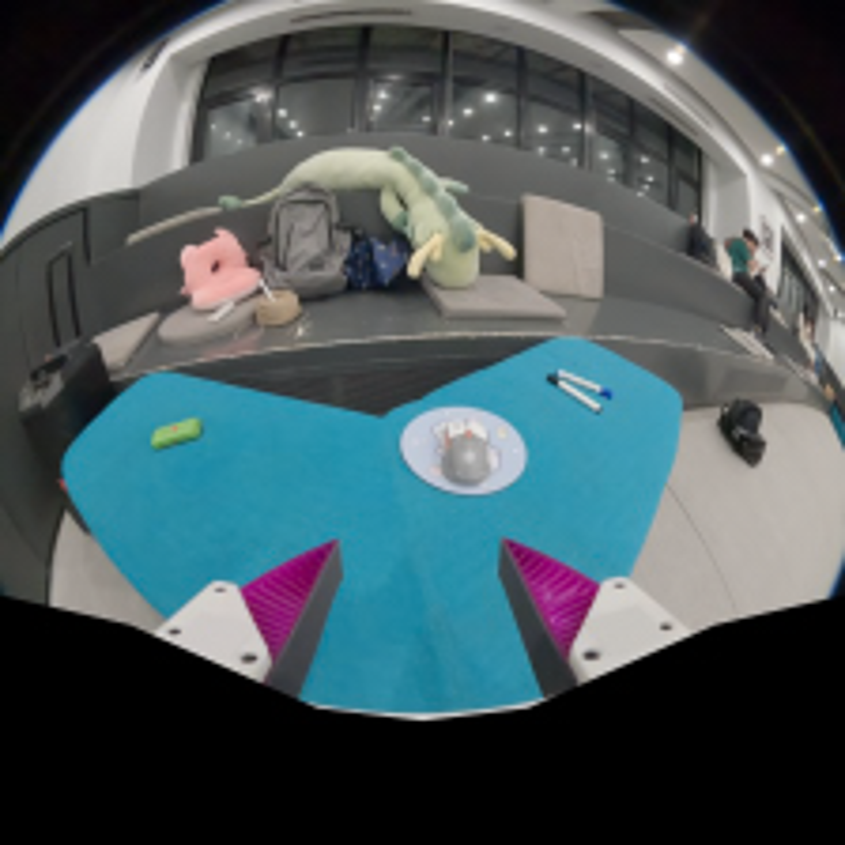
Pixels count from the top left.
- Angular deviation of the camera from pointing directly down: 52°
